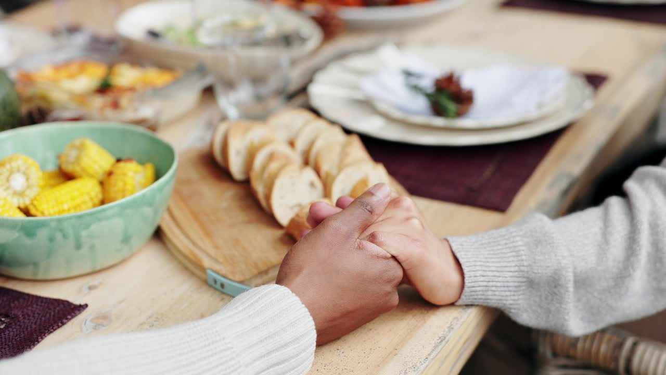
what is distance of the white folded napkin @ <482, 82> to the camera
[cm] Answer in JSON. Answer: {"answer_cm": 112.4}
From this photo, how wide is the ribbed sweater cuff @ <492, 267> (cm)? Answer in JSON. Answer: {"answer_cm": 6.1}
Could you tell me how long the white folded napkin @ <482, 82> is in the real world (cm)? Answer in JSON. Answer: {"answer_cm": 21.6}
